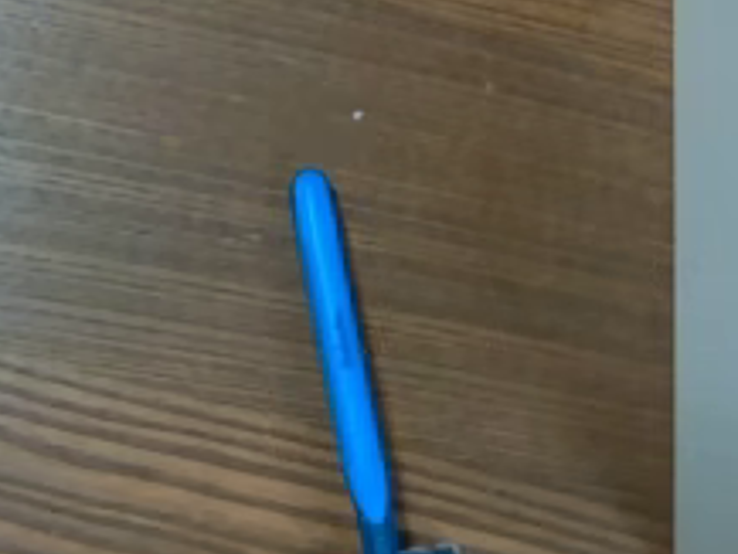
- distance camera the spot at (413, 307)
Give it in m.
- 0.299 m
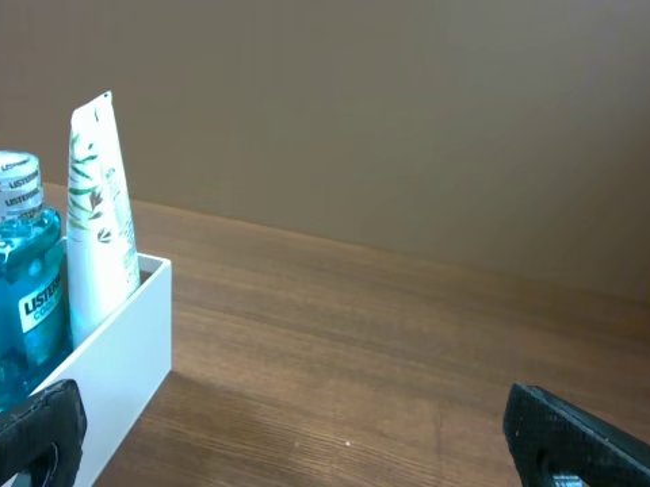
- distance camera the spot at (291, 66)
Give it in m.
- 0.551 m
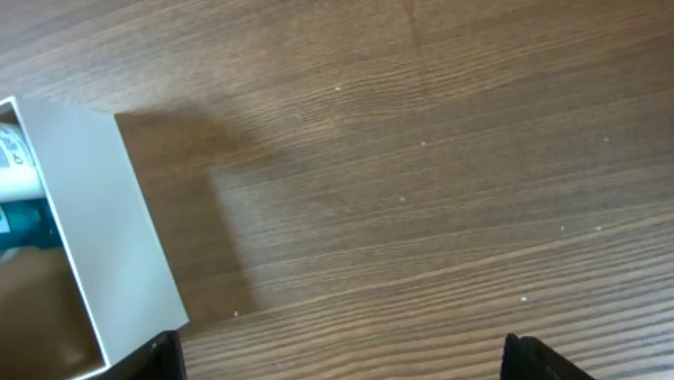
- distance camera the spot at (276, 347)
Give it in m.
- 0.407 m
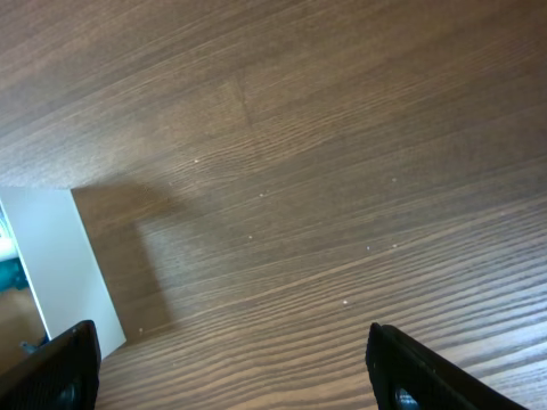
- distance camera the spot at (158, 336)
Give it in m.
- 0.394 m
